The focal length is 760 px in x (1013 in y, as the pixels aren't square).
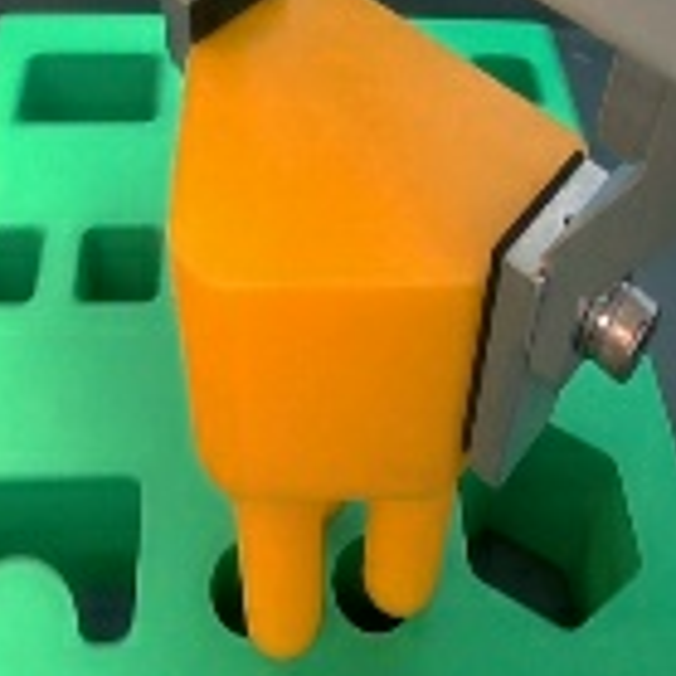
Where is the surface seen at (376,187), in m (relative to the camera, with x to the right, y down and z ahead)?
(0.006, -0.017, 0.116)

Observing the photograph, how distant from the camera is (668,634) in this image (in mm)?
191

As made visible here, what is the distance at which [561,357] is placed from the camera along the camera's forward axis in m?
0.108

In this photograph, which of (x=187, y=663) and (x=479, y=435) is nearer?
(x=479, y=435)

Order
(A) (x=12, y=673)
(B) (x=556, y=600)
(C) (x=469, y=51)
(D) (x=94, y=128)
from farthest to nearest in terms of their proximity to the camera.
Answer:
(C) (x=469, y=51), (D) (x=94, y=128), (B) (x=556, y=600), (A) (x=12, y=673)

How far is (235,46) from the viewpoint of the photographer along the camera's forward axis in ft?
0.449

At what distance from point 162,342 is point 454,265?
141mm

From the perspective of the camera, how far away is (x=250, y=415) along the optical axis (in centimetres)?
11.7

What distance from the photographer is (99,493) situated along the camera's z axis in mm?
209

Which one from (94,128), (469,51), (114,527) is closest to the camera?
(114,527)

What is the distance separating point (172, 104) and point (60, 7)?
5.78 inches

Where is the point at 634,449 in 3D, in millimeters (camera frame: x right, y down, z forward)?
(87, 25, 222)

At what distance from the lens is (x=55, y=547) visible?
0.727 ft

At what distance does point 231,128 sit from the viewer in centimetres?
12.4

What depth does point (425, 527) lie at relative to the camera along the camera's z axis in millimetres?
153

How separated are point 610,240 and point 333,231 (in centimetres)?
3.7

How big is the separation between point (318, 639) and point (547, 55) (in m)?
0.218

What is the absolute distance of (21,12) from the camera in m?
0.398

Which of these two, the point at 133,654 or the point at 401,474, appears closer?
the point at 401,474

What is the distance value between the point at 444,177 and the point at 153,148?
0.183 meters

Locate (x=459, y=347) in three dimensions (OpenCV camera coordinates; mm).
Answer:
(18, 1, 111)

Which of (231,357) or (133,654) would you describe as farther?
(133,654)

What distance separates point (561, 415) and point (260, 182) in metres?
0.139
